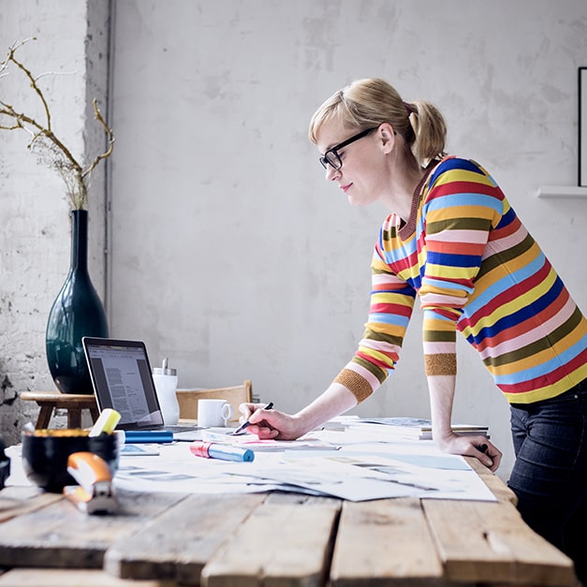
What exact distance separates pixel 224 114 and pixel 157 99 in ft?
1.08

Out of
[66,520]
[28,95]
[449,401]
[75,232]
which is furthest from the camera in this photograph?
[28,95]

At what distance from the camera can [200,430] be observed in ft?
6.00

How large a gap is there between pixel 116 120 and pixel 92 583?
3.32m

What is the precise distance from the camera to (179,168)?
3.71 metres

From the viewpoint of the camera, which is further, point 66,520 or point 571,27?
point 571,27

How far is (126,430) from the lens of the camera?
1714mm

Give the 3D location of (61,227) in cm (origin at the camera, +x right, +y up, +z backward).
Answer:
(-101, 29, -337)

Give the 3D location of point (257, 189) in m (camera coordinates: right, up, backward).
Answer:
(-0.17, 0.50, -3.69)

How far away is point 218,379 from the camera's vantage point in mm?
3631

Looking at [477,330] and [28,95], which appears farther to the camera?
[28,95]

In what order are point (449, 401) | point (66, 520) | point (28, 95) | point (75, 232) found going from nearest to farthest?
point (66, 520), point (449, 401), point (75, 232), point (28, 95)

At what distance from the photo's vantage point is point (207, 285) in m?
3.67

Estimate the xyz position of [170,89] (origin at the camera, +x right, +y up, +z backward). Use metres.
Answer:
(-0.59, 0.98, -3.73)

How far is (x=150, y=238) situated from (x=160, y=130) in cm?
52

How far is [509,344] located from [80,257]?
5.37 feet

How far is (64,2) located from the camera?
11.3 feet

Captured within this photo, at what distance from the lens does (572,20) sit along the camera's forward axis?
369 cm

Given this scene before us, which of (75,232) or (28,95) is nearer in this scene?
(75,232)

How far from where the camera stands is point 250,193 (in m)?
3.70

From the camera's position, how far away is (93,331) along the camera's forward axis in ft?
8.42

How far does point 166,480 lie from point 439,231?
29.0 inches

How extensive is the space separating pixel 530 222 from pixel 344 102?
2147 millimetres
